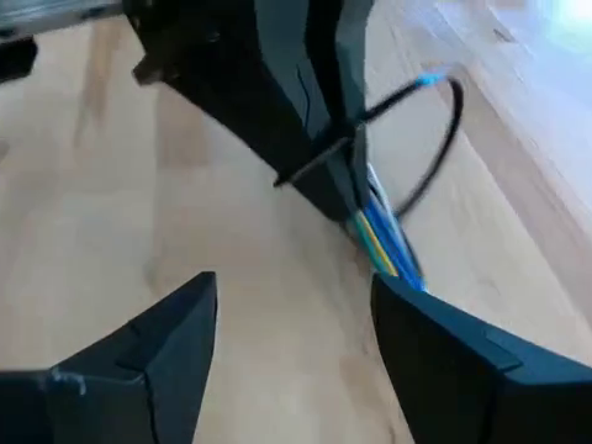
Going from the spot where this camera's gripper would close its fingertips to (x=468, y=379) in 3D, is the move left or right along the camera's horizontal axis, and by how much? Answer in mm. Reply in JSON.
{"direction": "right", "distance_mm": 27}

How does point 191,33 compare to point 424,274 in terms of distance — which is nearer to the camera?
point 191,33

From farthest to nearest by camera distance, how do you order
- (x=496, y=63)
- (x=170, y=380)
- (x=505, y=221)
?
(x=496, y=63), (x=505, y=221), (x=170, y=380)

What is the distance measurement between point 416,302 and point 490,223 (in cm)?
13.9

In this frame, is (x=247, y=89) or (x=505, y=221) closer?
(x=247, y=89)

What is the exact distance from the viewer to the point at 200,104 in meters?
0.13

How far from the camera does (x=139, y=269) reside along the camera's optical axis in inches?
6.71

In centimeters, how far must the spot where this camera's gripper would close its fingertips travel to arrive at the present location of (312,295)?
6.5

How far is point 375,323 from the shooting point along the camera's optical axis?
0.10 meters

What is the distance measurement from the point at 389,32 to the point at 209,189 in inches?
7.82

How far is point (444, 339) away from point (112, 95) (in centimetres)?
23.7

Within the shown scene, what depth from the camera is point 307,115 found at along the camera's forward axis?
11.2 cm

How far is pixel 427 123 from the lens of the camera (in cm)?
24.7

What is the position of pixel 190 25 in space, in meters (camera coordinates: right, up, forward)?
(-0.025, 0.047, 0.093)

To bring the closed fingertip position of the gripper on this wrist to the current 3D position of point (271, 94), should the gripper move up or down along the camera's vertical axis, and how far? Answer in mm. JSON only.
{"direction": "up", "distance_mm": 53}

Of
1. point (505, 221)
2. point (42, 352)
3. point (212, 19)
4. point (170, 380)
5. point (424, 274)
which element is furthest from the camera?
point (505, 221)

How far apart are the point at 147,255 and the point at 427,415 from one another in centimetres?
13.4

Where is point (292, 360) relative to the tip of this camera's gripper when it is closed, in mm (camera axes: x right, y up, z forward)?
(-2, -35, 46)

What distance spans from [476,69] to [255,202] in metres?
0.19

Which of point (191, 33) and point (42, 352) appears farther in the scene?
point (42, 352)

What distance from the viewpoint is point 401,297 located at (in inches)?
3.55

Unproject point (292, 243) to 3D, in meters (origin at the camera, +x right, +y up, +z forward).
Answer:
(-0.002, -0.010, 0.187)

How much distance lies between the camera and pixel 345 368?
0.16m

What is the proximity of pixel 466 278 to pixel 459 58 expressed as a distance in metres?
0.18

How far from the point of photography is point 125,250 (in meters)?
0.17

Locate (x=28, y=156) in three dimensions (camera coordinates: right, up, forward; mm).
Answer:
(-144, 36, 202)

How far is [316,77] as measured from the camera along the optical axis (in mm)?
121
